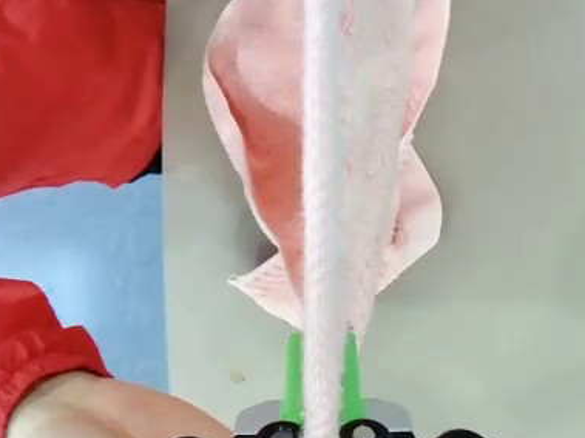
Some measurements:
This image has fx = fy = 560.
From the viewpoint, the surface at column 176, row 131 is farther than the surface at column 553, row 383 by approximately 14.1 centimetres.
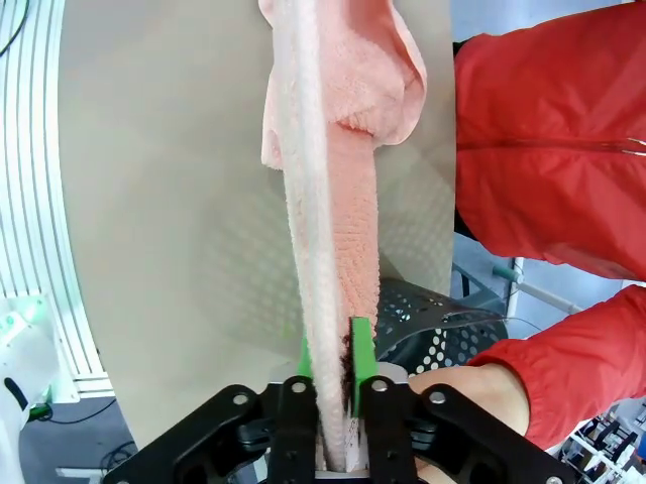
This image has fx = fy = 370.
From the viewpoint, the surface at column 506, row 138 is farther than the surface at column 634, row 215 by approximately 15.7 centimetres.
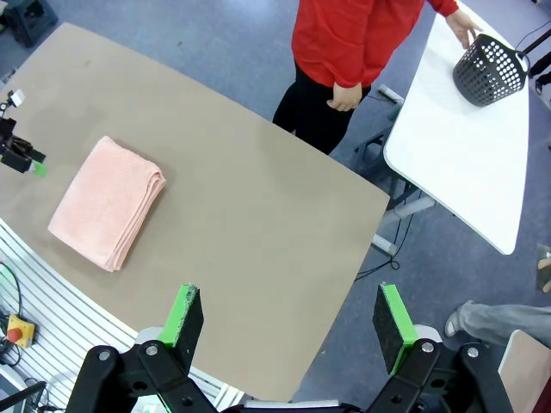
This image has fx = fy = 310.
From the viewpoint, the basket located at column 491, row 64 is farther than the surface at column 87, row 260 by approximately 15.4 centimetres.
